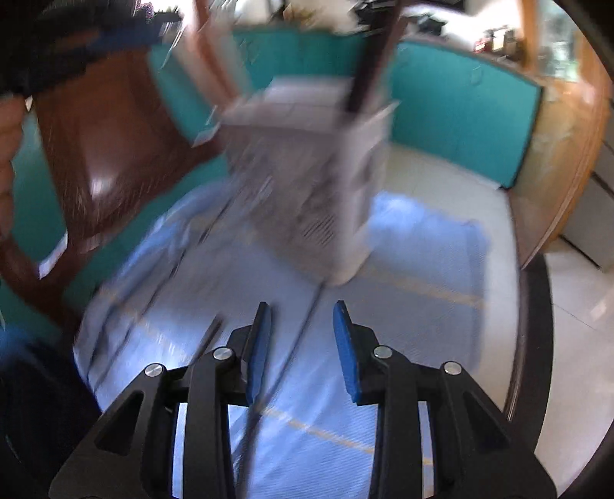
**Question:** Find the distance between pixel 277,258 and the camera.
**Answer:** 0.223 m

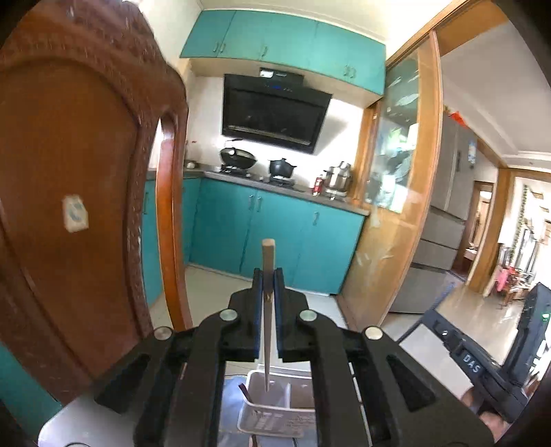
**Question:** Find the distance between pixel 205,131 and the camera.
**Answer:** 1.737 m

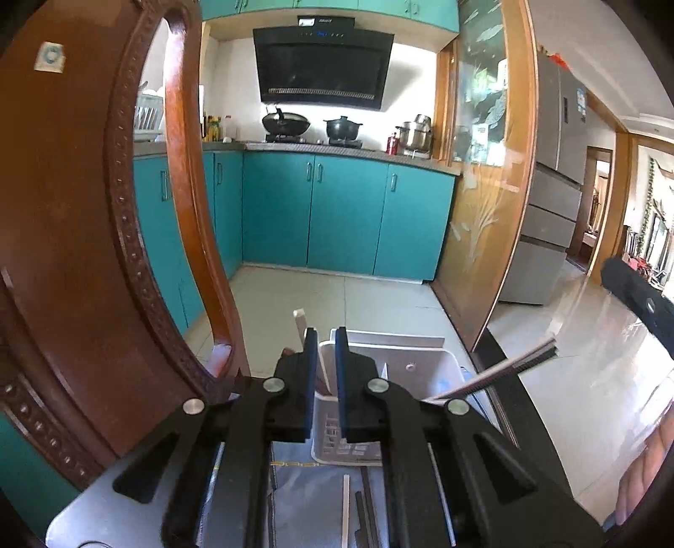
**Question:** Find the distance between pixel 482,103 and the camera.
**Answer:** 0.951 m

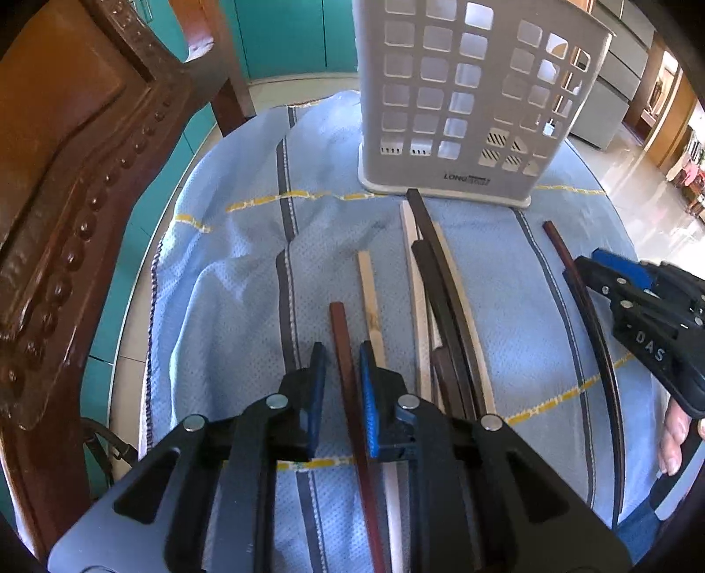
**Question:** Find the distance between pixel 355,323 and the camera.
**Answer:** 0.130 m

